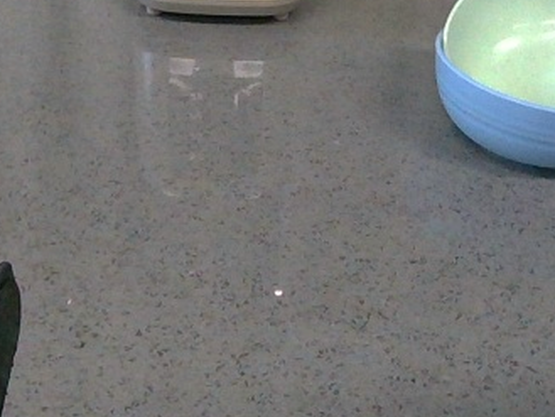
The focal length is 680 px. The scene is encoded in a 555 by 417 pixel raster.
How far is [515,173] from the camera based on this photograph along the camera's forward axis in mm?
423

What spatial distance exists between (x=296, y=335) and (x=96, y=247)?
11.1cm

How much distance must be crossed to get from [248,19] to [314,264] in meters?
0.312

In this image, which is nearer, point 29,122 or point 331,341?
point 331,341

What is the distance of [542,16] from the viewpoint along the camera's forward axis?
1.480 ft

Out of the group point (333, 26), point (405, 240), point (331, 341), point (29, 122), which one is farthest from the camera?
point (333, 26)

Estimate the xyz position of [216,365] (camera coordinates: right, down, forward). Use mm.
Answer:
(-26, 65, 289)

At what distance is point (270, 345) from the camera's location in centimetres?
30.1

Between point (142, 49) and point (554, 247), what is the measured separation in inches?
12.96

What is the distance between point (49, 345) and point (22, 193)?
0.374 ft

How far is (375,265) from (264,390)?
0.315ft

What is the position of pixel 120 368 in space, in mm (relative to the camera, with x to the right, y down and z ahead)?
(-66, 66, 283)

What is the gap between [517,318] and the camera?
0.327 m

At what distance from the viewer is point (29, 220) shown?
0.352 metres

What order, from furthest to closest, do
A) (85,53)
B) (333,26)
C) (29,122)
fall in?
1. (333,26)
2. (85,53)
3. (29,122)

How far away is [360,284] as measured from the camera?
33.6 cm

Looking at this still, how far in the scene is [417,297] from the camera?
0.332 meters

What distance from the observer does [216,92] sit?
47.7cm

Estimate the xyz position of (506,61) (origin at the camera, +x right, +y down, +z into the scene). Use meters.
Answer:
(0.155, -0.100, 0.459)

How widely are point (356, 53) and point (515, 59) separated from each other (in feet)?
0.424

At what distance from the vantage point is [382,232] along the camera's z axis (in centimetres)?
36.8

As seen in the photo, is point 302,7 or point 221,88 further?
point 302,7

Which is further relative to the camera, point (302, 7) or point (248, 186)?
point (302, 7)
